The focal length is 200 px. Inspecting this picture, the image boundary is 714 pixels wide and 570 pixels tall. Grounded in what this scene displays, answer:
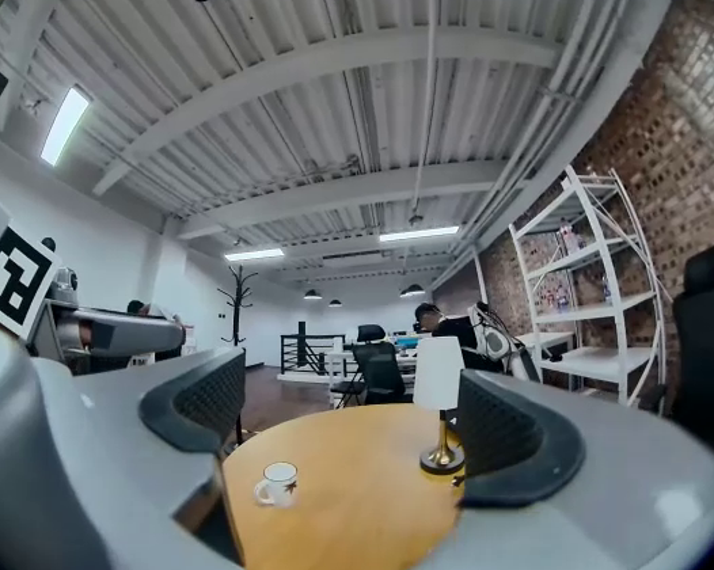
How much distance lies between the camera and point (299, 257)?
4.527 meters

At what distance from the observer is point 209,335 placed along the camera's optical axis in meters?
3.721

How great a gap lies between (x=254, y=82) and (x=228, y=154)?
110.8 cm

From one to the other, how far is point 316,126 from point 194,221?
8.698ft

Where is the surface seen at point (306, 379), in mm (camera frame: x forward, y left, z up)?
(4108, 1038, -1993)

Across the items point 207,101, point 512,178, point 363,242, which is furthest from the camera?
point 363,242

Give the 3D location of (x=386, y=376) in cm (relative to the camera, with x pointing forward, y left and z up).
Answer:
(194.8, -28.5, -89.5)

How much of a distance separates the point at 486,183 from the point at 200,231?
4189 mm

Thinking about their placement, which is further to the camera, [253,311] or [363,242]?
[253,311]

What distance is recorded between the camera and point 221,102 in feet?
3.133

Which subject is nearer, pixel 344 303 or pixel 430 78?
pixel 430 78

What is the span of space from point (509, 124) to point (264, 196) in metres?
3.202

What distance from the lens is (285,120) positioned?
4.789 feet

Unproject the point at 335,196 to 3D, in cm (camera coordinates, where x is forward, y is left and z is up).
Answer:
(233.4, 25.3, 108.1)

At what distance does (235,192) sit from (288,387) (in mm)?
3505

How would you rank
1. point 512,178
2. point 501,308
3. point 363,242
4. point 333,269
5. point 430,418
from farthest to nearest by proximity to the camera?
point 333,269, point 363,242, point 501,308, point 512,178, point 430,418

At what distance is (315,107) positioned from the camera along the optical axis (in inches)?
54.23

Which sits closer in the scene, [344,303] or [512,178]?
[512,178]

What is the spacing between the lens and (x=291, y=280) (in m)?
5.158

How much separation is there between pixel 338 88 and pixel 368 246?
10.515ft

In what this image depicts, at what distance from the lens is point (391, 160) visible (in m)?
2.134

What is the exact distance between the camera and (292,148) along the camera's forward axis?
181.6cm

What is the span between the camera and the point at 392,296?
193.96 inches
